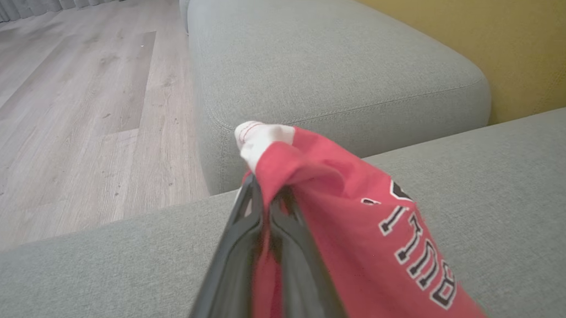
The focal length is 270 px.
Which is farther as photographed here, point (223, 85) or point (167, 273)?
point (223, 85)

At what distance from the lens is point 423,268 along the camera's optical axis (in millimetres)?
106

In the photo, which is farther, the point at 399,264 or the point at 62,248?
the point at 62,248

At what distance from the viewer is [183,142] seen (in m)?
0.935

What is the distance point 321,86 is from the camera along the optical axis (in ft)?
1.534

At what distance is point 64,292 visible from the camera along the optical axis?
20.4cm

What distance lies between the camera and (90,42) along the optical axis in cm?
178.1

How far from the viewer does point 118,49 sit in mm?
1637

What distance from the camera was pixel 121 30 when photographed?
1951 mm

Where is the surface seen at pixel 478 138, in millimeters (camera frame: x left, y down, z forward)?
(-236, -25, 336)

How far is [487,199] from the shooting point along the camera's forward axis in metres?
0.251

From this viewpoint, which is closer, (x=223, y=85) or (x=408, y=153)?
(x=408, y=153)

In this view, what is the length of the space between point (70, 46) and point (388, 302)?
2.408 meters

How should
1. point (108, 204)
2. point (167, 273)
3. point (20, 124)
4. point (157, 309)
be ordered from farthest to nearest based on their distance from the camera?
1. point (20, 124)
2. point (108, 204)
3. point (167, 273)
4. point (157, 309)

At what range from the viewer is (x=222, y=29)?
69.9cm

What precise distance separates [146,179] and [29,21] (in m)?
3.022

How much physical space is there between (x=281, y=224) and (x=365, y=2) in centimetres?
104.7

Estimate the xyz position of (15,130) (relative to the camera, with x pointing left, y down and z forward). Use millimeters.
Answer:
(1143, -124, 1037)

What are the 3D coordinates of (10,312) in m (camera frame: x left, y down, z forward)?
(0.220, 0.125, 0.191)

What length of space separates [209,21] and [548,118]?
796 mm

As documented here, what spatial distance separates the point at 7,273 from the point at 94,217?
0.563 meters

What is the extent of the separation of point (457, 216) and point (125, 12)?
2.999 metres

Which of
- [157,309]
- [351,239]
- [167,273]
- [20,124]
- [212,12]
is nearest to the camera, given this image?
[351,239]
